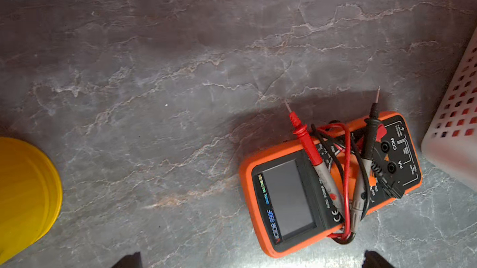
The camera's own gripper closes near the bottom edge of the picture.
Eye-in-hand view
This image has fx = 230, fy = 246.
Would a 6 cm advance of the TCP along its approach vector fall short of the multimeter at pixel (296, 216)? Yep.
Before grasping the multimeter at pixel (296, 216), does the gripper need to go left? Nope.
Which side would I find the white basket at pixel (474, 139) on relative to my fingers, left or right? right
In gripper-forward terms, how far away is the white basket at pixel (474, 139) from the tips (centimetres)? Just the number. 9.8
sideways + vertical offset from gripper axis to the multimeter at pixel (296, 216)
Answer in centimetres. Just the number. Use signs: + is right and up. 3.9, -5.4
